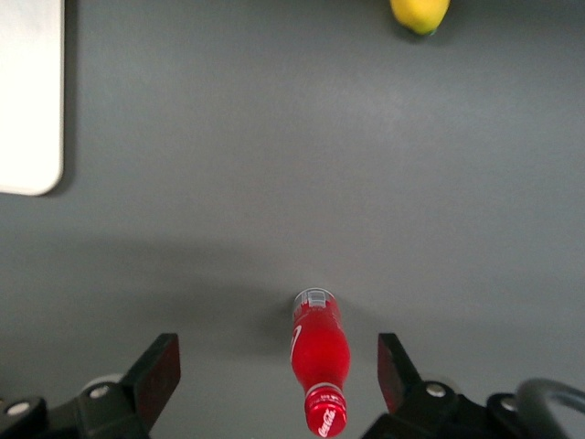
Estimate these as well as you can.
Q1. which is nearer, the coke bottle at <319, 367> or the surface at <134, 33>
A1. coke bottle at <319, 367>

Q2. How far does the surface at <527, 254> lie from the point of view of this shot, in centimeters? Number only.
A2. 40.1

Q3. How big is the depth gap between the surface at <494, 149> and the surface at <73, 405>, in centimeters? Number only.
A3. 28.6

